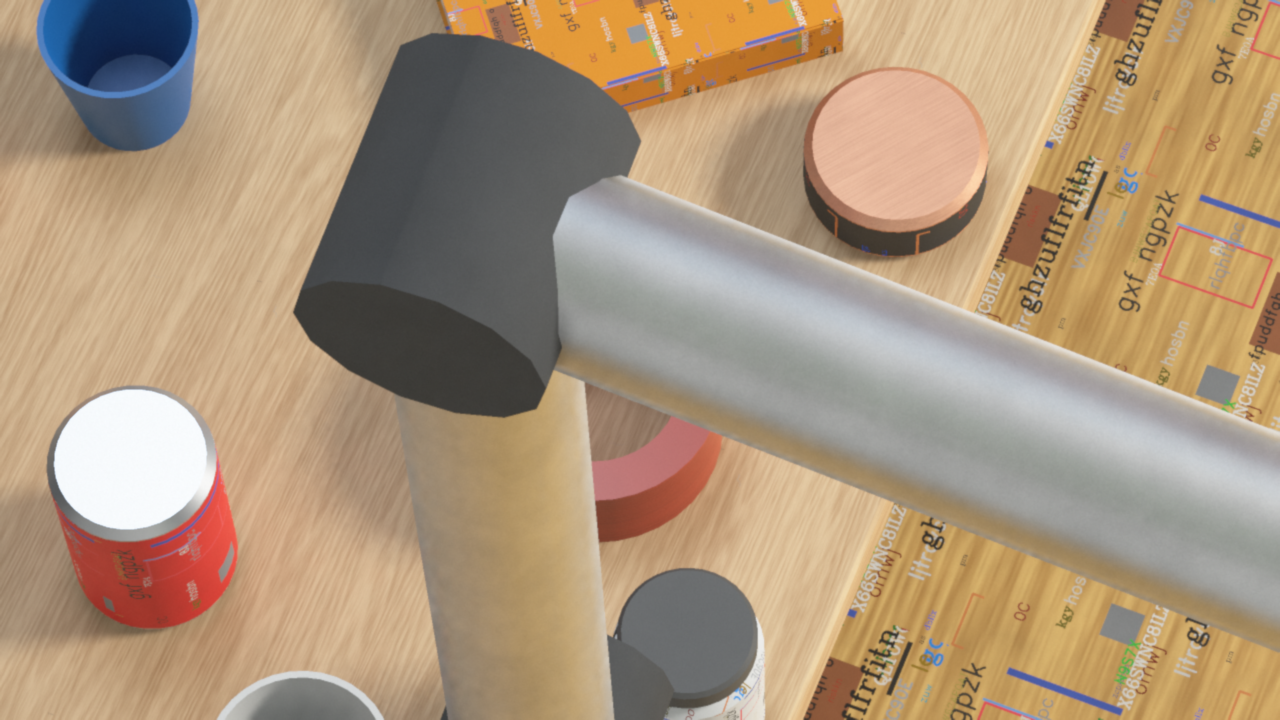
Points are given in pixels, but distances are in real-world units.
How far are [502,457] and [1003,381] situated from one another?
0.659 ft

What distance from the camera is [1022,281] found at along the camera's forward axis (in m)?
3.441

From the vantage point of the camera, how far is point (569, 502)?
1.910 metres

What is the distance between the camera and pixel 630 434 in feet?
8.053

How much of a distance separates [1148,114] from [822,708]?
18.24 inches

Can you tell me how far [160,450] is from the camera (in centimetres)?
233.6

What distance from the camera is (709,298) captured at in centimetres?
172.4

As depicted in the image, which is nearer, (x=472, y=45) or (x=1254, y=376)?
(x=472, y=45)

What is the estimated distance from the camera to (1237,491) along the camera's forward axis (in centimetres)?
172.8

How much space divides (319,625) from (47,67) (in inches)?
12.41

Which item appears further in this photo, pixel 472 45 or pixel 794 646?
pixel 794 646

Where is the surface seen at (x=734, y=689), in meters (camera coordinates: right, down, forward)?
(0.040, 0.141, 2.303)

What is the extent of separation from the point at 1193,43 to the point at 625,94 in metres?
1.072

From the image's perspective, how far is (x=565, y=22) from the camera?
2509mm

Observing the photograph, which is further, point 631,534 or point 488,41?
point 631,534

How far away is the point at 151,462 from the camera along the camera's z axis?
2334 mm

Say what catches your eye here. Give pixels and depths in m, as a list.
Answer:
- cup (123,65): 2.536 m

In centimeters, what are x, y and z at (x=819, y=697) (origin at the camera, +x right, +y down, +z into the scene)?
(11.1, 20.8, 332.5)
